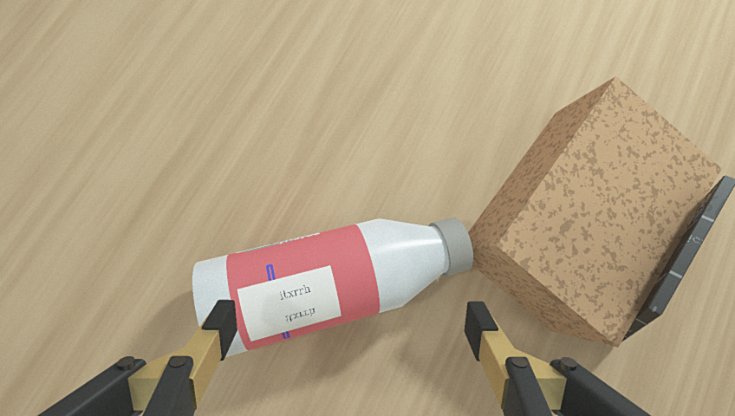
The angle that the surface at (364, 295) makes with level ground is 28 degrees.
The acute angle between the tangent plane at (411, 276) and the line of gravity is 59 degrees.
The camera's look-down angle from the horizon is 77 degrees.
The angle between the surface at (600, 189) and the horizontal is 0 degrees.
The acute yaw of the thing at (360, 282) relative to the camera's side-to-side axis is 14 degrees.
